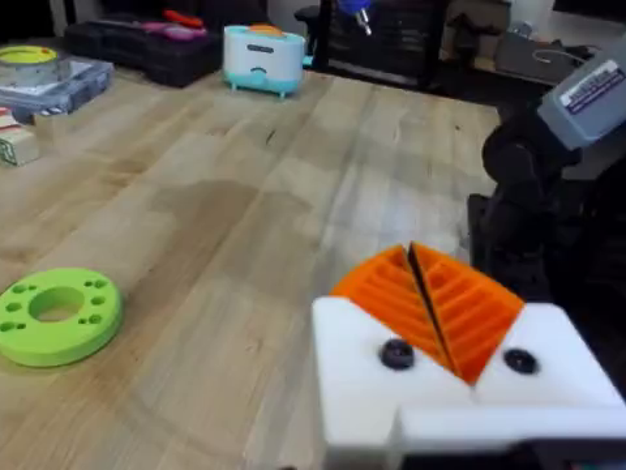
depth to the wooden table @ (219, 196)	53.0 cm.
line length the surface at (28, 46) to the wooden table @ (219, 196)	41.4 cm.
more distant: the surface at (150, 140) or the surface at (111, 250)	The surface at (150, 140).
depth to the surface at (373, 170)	63.6 cm.
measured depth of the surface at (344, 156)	65.9 cm.
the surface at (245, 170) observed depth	58.9 cm.
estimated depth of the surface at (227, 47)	76.8 cm.
